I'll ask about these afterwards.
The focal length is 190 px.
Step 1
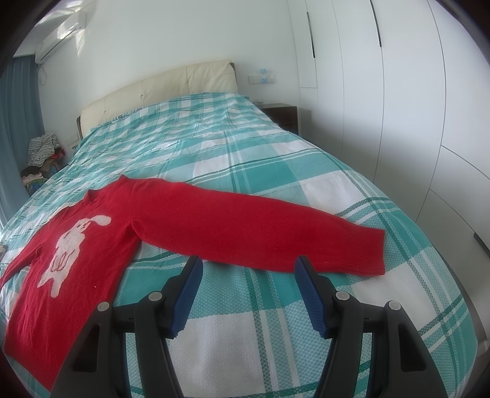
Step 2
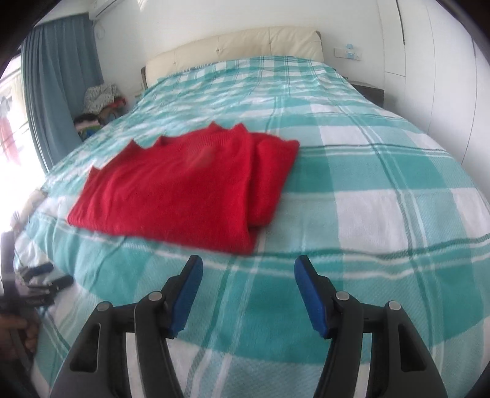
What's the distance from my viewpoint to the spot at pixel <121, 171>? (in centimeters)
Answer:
about 31.5 centimeters
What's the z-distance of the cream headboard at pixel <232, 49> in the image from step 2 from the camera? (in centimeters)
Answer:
about 107.1 centimeters
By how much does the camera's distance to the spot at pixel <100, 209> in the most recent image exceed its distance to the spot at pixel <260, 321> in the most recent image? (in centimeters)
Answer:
about 12.6 centimeters
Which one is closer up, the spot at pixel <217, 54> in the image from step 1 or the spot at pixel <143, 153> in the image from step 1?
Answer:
the spot at pixel <143, 153> in the image from step 1
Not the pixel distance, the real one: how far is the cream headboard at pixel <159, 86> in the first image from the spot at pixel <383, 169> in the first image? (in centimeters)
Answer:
about 175.8 centimeters
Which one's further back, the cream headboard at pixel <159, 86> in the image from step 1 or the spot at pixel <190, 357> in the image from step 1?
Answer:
the cream headboard at pixel <159, 86> in the image from step 1
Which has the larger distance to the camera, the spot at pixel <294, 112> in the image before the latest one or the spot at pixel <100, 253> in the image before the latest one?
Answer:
the spot at pixel <294, 112> in the image before the latest one
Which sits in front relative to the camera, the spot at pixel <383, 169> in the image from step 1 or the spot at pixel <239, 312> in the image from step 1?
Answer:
the spot at pixel <239, 312> in the image from step 1
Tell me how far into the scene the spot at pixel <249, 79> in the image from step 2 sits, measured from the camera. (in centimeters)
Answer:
about 97.5 centimeters
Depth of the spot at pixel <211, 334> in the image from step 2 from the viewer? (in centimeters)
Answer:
about 10.7 centimeters
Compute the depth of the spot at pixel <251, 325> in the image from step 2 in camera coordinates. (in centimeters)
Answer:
about 10.9 centimeters
